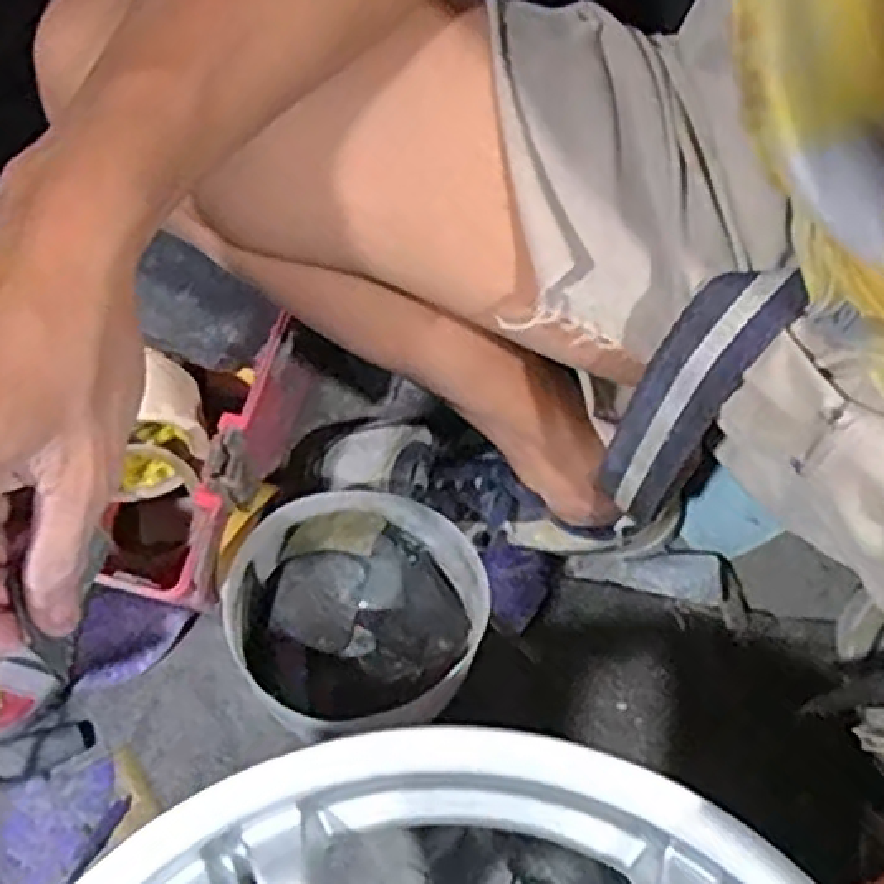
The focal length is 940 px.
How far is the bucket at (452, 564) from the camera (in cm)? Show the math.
Opposite edges: (221, 616), (489, 616)
Physical size ≈ 18.0 cm
Apparent size = 489 - 221 = 268 px
Distance from the camera = focal length · physical size / apparent size = 940 · 18.0 / 268 = 63.1 cm
